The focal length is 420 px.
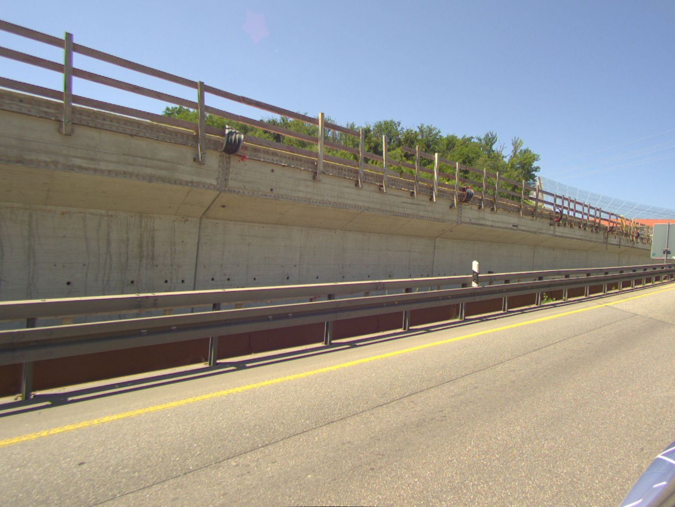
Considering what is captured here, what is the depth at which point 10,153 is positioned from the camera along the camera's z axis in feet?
22.8

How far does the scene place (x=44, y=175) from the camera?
7.44 meters

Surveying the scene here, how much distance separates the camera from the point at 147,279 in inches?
375

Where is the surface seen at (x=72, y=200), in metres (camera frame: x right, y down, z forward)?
(-5.26, -1.01, 8.28)

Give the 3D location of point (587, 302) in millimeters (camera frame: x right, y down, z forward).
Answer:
(7387, 1397, 12440)

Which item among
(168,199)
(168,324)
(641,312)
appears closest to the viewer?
(168,199)

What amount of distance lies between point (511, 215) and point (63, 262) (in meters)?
17.4

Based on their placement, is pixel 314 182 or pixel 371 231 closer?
pixel 314 182

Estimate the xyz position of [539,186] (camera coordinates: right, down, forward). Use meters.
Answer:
(10.11, -3.25, 20.97)

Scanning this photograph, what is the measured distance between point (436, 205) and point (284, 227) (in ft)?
20.0

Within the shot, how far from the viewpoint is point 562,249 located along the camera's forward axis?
2669 cm

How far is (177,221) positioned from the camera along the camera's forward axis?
9875 millimetres

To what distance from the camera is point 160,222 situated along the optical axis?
964 centimetres

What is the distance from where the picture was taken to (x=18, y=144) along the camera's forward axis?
7003mm

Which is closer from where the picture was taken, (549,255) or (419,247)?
(419,247)

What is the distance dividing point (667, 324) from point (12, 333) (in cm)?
1306

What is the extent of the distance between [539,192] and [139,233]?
61.5ft

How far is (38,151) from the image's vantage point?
7.19 metres

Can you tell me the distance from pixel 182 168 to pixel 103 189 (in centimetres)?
158

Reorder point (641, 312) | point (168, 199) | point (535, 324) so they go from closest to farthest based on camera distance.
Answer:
point (535, 324) < point (168, 199) < point (641, 312)

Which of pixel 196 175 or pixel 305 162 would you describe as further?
pixel 305 162

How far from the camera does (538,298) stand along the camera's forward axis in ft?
40.1

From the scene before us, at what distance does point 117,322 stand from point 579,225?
2588 cm
